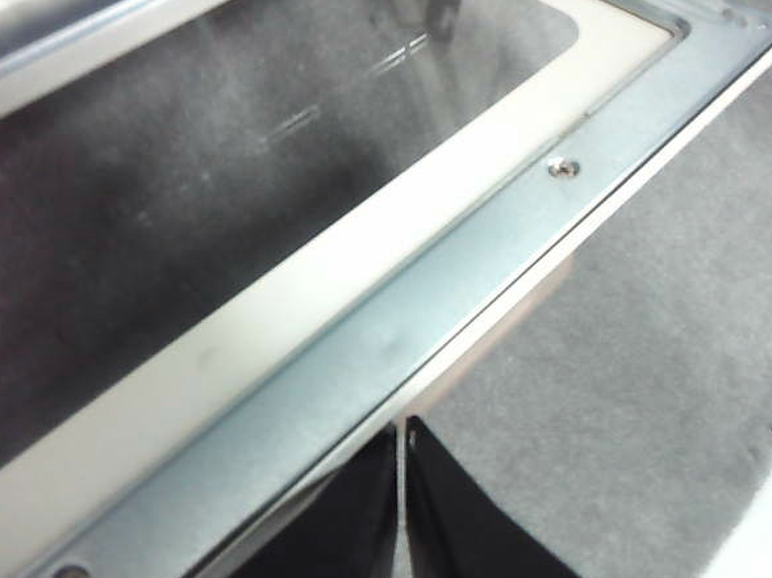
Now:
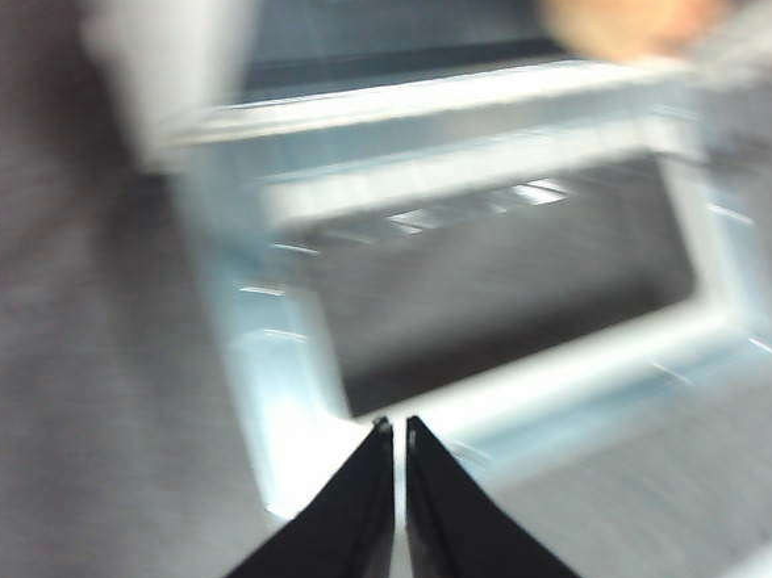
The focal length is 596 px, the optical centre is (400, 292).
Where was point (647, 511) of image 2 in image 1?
[601, 482]
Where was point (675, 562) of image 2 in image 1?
[672, 532]
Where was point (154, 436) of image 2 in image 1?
out of view
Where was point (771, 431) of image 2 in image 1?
[732, 293]
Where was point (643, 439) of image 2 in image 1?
[554, 387]
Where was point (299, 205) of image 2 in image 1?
out of view
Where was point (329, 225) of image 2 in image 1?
out of view
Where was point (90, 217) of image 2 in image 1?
out of view
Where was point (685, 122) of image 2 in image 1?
out of view
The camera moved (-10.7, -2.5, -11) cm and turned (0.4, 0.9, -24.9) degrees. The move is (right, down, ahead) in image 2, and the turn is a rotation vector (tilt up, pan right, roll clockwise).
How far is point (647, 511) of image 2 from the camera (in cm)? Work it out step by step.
Same point in image 1: (601, 482)
Lens distortion: small
With the camera's turn undone = (601, 482) rotated by (-0.4, -0.9, 24.9) degrees = (492, 551)
Shift in x = 492 − 647 = -155 px
Pixels from centre = 492 − 400 = 92 px
Depth = (focal length × move right − pixels from centre × move ahead) ÷ shift = (596 × (-10.7) − 92 × (-11)) ÷ (-155) = (-6377.2 − (-1012)) ÷ (-155) = -5365.2 ÷ (-155) = 34.6 cm
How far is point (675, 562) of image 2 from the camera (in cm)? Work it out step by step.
Same point in image 1: (672, 532)
Lens distortion: small
With the camera's turn undone = (672, 532) rotated by (-0.4, -0.9, 24.9) degrees = (535, 626)
Shift in x = 535 − 675 = -140 px
Pixels from centre = 535 − 400 = 135 px
Depth = (focal length × move right − pixels from centre × move ahead) ÷ shift = (596 × (-10.7) − 135 × (-11)) ÷ (-140) = (-6377.2 − (-1485)) ÷ (-140) = -4892.2 ÷ (-140) = 34.9 cm
